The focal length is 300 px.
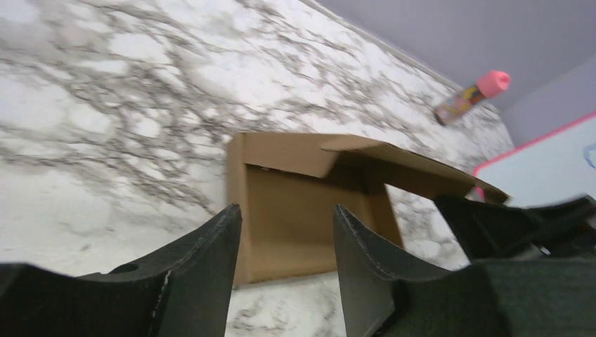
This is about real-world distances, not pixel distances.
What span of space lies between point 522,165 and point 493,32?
1.026ft

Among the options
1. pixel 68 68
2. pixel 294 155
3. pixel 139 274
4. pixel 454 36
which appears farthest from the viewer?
pixel 454 36

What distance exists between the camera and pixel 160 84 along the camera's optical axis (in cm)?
31.1

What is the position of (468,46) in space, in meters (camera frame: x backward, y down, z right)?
(-0.671, -0.279, 0.373)

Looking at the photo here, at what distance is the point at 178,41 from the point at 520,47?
0.72 meters

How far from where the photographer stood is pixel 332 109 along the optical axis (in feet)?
1.45

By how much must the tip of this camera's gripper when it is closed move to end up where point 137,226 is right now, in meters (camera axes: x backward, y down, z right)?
(-0.094, 0.025, -0.124)

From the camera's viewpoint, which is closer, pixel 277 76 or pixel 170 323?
pixel 170 323

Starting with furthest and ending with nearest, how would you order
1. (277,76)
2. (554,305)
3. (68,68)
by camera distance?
(277,76), (68,68), (554,305)

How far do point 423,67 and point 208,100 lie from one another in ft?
1.80

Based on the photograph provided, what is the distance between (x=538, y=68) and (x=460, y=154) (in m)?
0.36

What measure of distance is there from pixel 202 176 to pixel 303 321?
0.17 metres

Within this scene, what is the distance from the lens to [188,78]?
0.33 m

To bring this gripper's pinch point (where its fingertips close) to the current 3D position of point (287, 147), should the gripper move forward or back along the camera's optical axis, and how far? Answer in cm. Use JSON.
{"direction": "forward", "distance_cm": 10.2}

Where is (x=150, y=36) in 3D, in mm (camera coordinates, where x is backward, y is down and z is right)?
(-331, -149, -165)

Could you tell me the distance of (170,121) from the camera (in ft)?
0.98

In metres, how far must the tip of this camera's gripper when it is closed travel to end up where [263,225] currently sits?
0.16

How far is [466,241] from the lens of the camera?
0.28 metres

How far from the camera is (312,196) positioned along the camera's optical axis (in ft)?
1.14

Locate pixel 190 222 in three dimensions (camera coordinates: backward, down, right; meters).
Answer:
(-0.267, 0.045, -0.097)

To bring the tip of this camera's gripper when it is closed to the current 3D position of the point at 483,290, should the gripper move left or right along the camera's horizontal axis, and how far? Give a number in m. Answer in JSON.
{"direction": "right", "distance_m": 0.028}

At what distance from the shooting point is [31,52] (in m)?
0.26

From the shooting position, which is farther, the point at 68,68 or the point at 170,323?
the point at 68,68

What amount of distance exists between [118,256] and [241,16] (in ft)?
1.15

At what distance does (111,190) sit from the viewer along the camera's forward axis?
244mm

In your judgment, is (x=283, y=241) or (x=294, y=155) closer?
(x=294, y=155)

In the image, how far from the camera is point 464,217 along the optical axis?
290 mm
